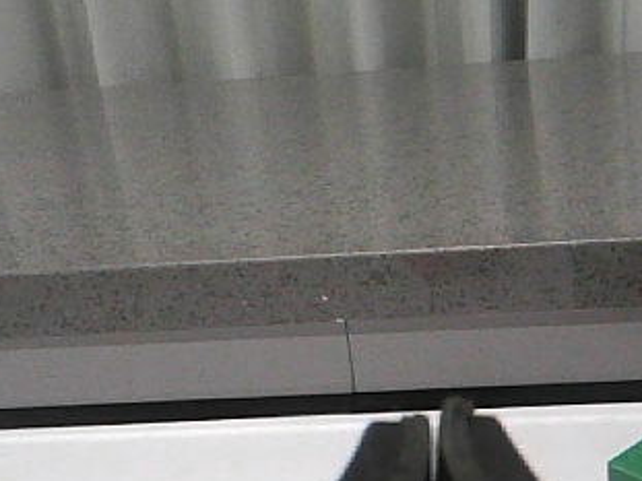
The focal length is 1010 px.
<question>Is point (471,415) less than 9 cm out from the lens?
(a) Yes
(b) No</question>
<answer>(b) No</answer>
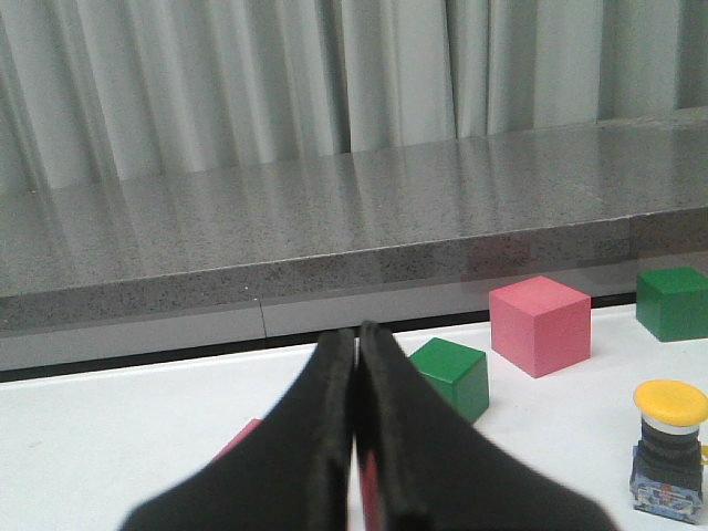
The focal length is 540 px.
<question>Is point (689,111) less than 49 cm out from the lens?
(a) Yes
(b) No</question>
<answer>(b) No</answer>
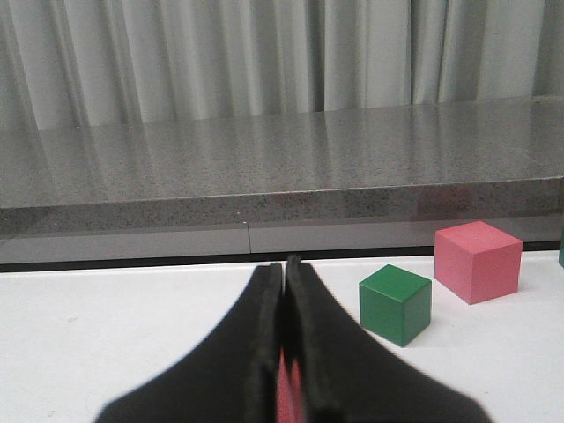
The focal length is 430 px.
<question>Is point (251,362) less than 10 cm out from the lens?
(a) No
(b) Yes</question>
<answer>(b) Yes</answer>
